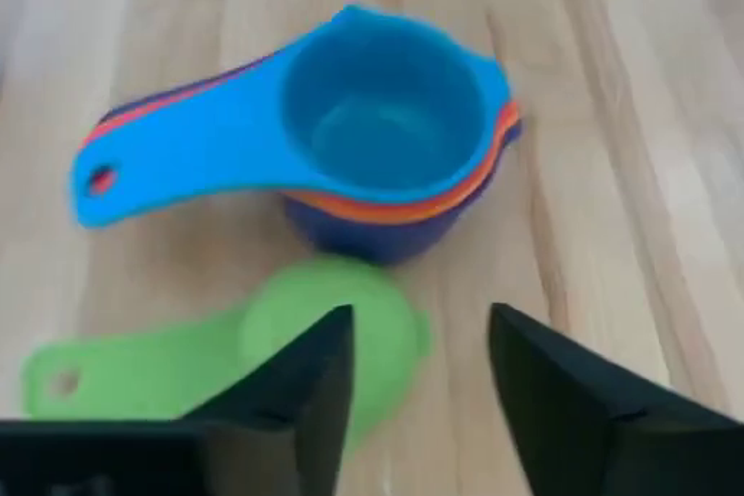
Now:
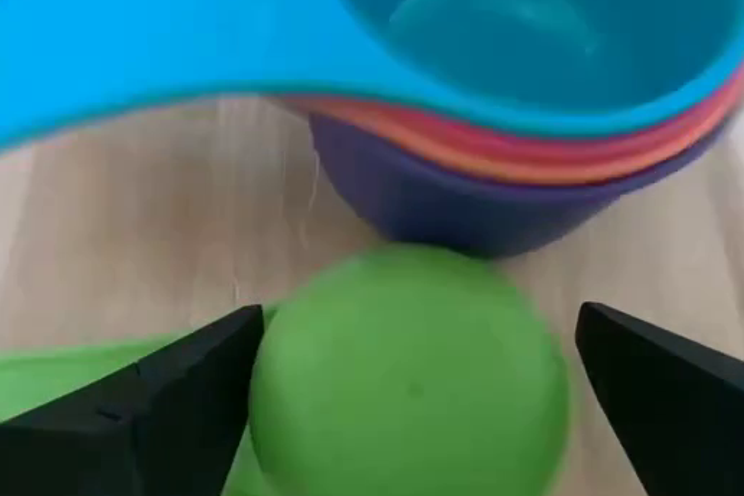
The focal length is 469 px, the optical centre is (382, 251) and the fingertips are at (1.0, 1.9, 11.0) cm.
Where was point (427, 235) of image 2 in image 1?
[345, 249]
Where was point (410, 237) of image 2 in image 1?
[335, 250]
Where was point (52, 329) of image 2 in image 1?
[115, 323]
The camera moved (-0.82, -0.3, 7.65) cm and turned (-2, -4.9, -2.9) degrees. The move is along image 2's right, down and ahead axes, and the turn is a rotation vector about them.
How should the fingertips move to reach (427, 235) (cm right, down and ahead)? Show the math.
Match in image 1: (345, 249)
Lens distortion: small
Corrected for the turn = (345, 249) rotated by (2, 4.9, 2.9) degrees = (386, 232)
Disparity in x = 386 - 427 = -41 px
Pixels from centre = 386 - 382 = 4 px
Depth = (focal length * move right - pixels from centre * move ahead) / disparity = (469 * (-0.82) - 4 * 7.65) / (-41) = (-384.58 - 30.6) / (-41) = -415.18 / (-41) = 10.1 cm
Right of the camera = (x - centre x) * depth / focal length = (427 - 382) * 10.1 / 469 = 1.0 cm
Down from the camera = (y - centre y) * depth / focal length = (235 - 251) * 10.1 / 469 = -0.3 cm
From the fingertips = (right, down, depth) - fingertips = (1.0, -0.3, 10.1) - (1.0, 1.9, 11.0) = (0.0, -2.2, -0.9) cm
Would the fingertips close on that exact spot? no
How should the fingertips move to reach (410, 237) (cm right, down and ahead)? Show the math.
Match in image 1: (335, 250)
Lens distortion: small
Corrected for the turn = (335, 250) rotated by (2, 4.9, 2.9) degrees = (376, 232)
Disparity in x = 376 - 410 = -34 px
Pixels from centre = 376 - 382 = -6 px
Depth = (focal length * move right - pixels from centre * move ahead) / disparity = (469 * (-0.82) - (-6) * 7.65) / (-34) = (-384.58 - (-45.9)) / (-34) = -338.68 / (-34) = 10.0 cm
Right of the camera = (x - centre x) * depth / focal length = (410 - 382) * 10.0 / 469 = 0.6 cm
Down from the camera = (y - centre y) * depth / focal length = (237 - 251) * 10.0 / 469 = -0.3 cm
From the fingertips = (right, down, depth) - fingertips = (0.6, -0.3, 10.0) - (1.0, 1.9, 11.0) = (-0.4, -2.2, -1.0) cm
Would the fingertips close on that exact spot? no
